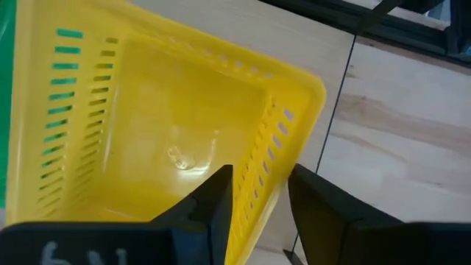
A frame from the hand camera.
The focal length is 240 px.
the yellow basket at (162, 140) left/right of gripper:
left
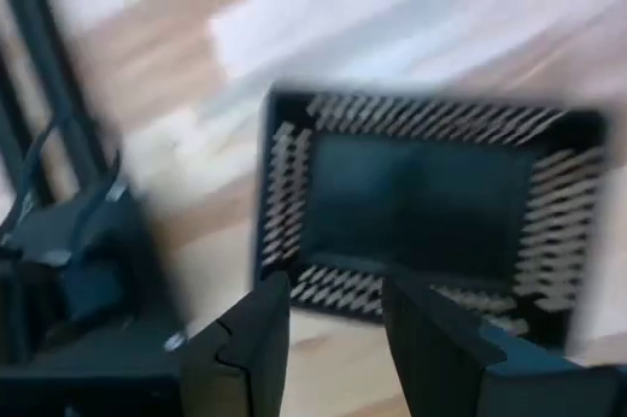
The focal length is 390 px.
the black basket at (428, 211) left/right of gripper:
right
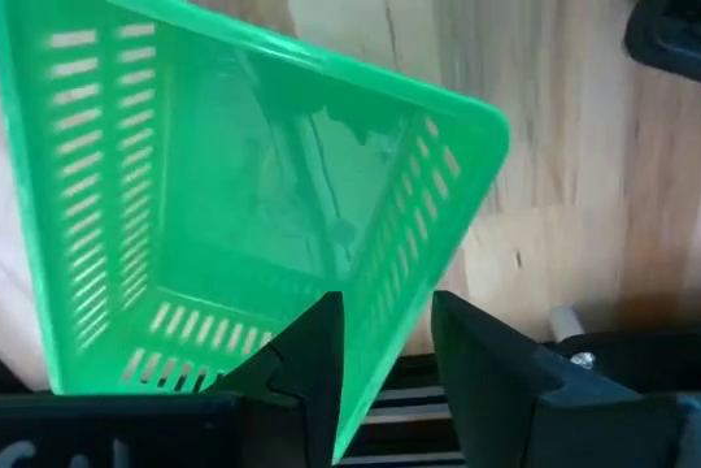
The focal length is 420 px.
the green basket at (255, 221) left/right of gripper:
left
